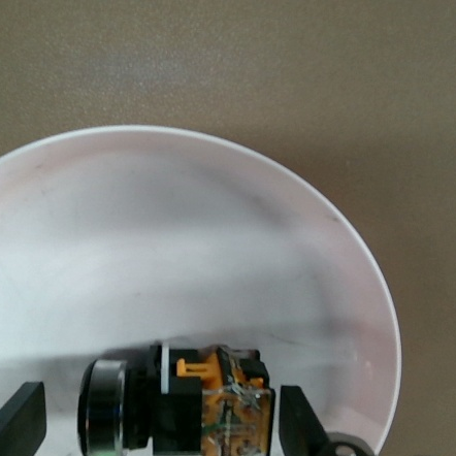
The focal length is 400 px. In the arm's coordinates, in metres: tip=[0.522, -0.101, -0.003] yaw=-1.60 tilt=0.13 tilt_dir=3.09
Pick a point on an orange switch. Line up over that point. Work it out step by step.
Orange switch: at (173, 404)
Going straight down, the gripper lands at: (166, 394)
Gap right in the image ~ 0.005 m
Gap up in the image ~ 0.015 m, after correcting for the viewing angle (in raw pixels, the point is below the landing spot)
Image right, in the arm's axes = (cos(yaw), sin(yaw)) = (cos(-1.60), sin(-1.60)) = (-0.029, -1.000)
Image up, in the arm's axes = (-sin(yaw), cos(yaw)) = (1.000, -0.029)
Move = gap right * image right + gap up * image up = 0.005 * (-0.029, -1.000) + 0.015 * (1.000, -0.029) = (0.015, -0.005) m
New position = tip + move = (0.522, -0.101) + (0.015, -0.005) = (0.537, -0.106) m
Distance to move = sqrt(0.015**2 + (-0.005)**2) = 0.016 m
Lined up before the move (within 0.02 m)? 0.016 < 0.02, so yes
